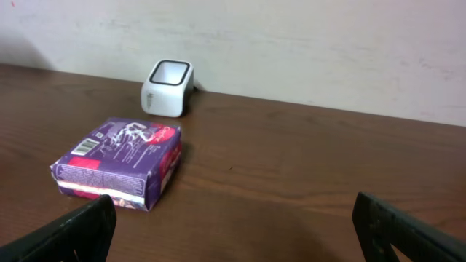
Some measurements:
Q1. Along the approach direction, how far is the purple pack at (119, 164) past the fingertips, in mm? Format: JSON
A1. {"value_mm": 154}

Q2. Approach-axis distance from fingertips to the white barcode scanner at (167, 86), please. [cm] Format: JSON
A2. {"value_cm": 38.0}

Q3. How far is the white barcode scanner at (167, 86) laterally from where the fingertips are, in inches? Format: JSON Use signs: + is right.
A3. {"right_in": -4.9}

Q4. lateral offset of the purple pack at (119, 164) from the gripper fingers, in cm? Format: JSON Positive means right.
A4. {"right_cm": -12.8}

